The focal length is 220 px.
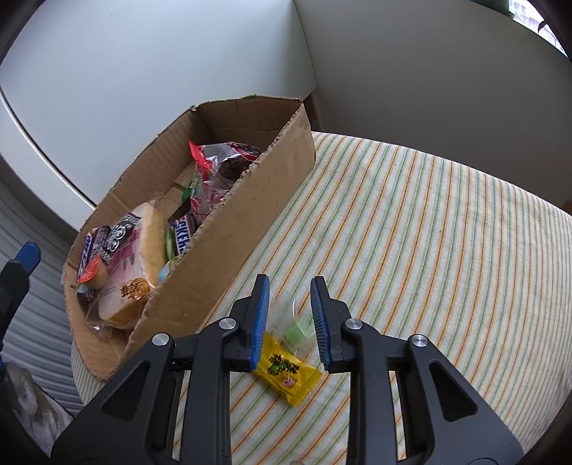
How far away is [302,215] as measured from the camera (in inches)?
6.77

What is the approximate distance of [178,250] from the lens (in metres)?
0.16

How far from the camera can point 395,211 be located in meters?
0.15

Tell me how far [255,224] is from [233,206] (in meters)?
0.03

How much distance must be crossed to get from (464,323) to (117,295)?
0.24m

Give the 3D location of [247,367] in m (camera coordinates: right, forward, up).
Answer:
(-0.014, 0.064, -0.049)

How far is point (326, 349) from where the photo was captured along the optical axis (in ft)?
0.23

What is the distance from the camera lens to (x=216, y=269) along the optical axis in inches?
5.13

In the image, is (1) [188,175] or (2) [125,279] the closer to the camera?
(2) [125,279]

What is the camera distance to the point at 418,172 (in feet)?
0.53

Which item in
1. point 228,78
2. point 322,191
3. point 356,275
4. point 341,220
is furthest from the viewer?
point 228,78

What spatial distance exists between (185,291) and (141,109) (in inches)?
10.29

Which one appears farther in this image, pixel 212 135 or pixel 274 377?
pixel 212 135

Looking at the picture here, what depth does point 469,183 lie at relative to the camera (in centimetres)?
14.1

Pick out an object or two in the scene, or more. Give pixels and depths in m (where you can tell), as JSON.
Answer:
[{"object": "brown cardboard box", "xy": [229, 233], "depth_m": 0.128}, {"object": "clear-wrapped green candy", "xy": [299, 331]}, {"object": "wrapped bread slice", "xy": [138, 258], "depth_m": 0.134}, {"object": "red-edged clear bag", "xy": [222, 157]}, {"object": "yellow packet", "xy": [286, 368], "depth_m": 0.109}, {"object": "striped cloth", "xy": [429, 233], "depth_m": 0.134}]

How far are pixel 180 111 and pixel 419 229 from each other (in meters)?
0.34

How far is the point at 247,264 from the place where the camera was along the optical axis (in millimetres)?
161

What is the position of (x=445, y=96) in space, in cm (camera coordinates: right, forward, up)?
(39.9, 37.4, 32.6)
